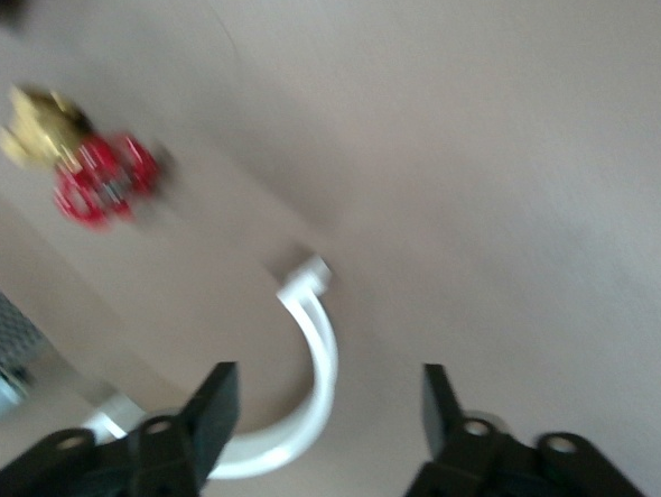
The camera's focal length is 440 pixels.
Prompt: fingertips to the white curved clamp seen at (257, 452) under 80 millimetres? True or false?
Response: False

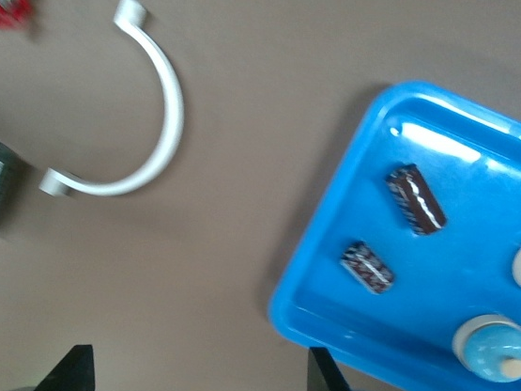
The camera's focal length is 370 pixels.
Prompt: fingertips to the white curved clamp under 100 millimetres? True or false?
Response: False

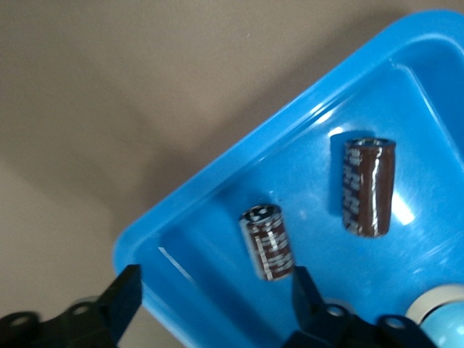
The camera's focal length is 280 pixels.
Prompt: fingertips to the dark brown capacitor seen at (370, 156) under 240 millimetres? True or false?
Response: True

